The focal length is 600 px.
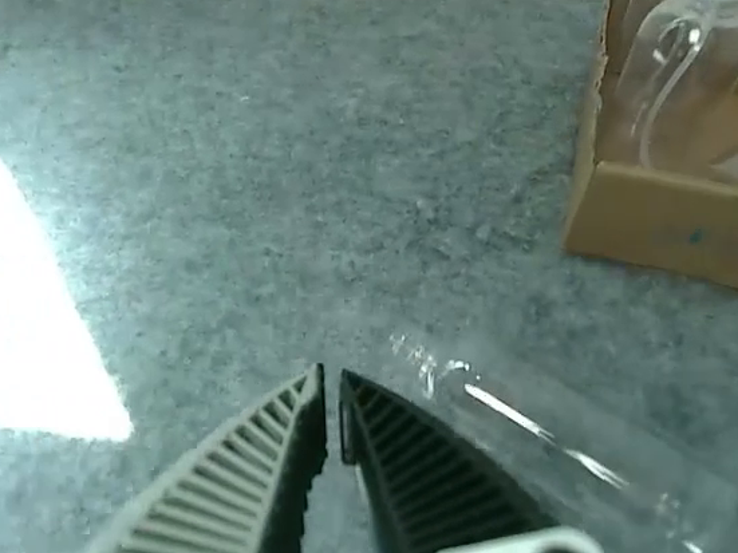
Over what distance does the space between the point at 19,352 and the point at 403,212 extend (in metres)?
0.159

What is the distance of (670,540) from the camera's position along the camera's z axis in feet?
0.616

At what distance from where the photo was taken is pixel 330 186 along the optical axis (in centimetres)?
27.4

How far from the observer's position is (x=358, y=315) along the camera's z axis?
0.233 meters

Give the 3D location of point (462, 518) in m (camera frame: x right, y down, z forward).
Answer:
(0.013, 0.033, 0.081)

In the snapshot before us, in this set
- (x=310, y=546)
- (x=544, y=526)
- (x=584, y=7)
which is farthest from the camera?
(x=584, y=7)

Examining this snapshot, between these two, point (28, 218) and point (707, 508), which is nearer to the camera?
point (707, 508)

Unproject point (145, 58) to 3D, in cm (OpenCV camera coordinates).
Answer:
(-12.2, -11.9, 33.8)

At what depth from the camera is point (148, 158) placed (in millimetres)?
289

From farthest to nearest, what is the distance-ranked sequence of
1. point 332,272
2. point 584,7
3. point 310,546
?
point 584,7, point 332,272, point 310,546

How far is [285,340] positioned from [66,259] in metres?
0.101

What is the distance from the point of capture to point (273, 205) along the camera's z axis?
267mm

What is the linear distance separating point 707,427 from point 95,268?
239 millimetres

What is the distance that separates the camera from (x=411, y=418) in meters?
0.105

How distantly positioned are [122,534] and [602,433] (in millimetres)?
171

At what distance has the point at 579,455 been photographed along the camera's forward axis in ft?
0.669

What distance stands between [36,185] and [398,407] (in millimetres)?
240

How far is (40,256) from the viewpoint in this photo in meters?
0.254

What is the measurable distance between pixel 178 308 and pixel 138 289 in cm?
1.9

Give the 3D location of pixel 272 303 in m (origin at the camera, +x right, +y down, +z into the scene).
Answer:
(-0.037, 0.010, 0.236)

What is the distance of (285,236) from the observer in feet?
0.838

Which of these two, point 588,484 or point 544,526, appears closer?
point 544,526
